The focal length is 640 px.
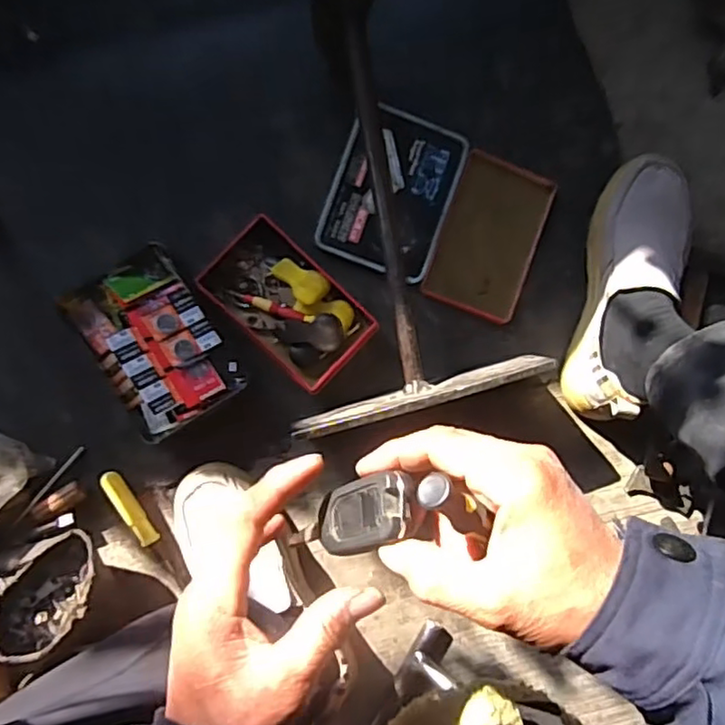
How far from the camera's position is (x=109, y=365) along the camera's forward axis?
2.066ft

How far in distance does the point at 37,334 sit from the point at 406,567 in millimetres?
501

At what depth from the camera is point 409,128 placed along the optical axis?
0.665m

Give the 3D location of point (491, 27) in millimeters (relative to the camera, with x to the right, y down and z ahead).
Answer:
(134, -343, 682)

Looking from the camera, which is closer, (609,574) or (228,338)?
(609,574)

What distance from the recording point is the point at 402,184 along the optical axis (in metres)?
0.665

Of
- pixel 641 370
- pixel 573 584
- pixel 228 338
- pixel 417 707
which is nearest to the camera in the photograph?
pixel 573 584

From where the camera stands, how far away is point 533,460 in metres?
0.277

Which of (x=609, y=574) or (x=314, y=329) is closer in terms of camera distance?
(x=609, y=574)

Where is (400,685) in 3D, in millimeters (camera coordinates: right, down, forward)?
(39, 326, 624)

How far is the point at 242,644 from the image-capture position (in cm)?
29.5

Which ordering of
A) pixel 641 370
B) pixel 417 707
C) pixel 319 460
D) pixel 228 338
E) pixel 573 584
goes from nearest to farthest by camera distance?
pixel 573 584, pixel 319 460, pixel 417 707, pixel 641 370, pixel 228 338

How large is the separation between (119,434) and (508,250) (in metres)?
0.431

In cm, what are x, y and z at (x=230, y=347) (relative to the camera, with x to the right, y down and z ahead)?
(-12.4, -1.3, 62.6)

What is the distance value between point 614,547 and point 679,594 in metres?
0.033

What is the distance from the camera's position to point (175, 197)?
0.665 m

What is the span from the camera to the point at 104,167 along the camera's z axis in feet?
2.173

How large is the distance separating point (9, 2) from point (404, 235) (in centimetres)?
43.4

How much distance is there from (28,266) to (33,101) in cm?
16.1

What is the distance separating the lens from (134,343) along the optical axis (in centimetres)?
61.6

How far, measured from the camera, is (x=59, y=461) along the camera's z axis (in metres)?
0.636

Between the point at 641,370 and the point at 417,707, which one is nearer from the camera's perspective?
the point at 417,707

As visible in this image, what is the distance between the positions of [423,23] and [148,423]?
0.482m
